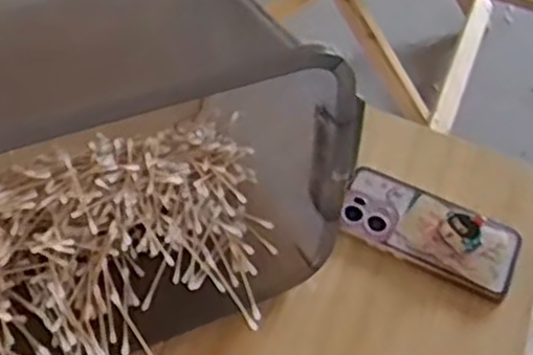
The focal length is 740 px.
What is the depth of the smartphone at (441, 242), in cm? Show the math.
Opposite edges: (345, 194), (513, 270)
Real span across the line of sight: about 16.9 cm
Span in the image = sqrt((513 - 345)^2 + (270 - 194)^2) = 184 px
Distance = focal length * real span / span in the image = 740 * 16.9 / 184 = 68.0 cm
